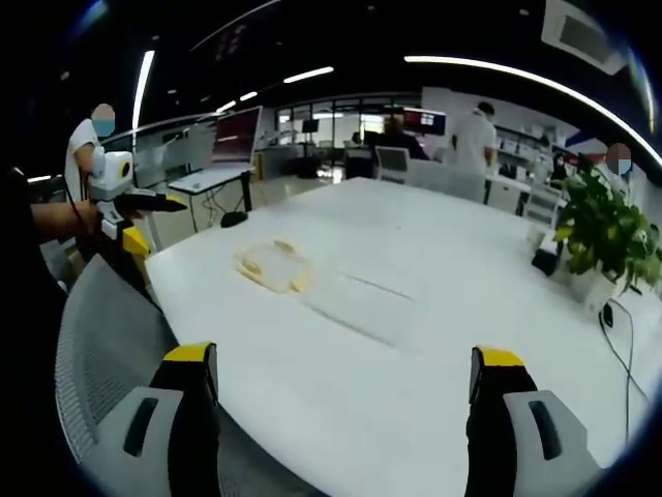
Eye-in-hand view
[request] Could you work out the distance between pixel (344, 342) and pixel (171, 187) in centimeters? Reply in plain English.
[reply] About 89.2 cm.
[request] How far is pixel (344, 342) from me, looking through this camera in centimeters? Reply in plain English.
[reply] Approximately 28.5 cm.
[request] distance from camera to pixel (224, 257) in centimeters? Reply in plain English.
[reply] Looks like 47.2 cm.
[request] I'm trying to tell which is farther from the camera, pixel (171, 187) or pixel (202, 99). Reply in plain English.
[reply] Pixel (202, 99) is farther.
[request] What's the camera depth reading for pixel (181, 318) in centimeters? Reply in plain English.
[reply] 29.7 cm from the camera.
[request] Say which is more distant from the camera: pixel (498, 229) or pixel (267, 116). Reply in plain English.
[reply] Probably pixel (267, 116).
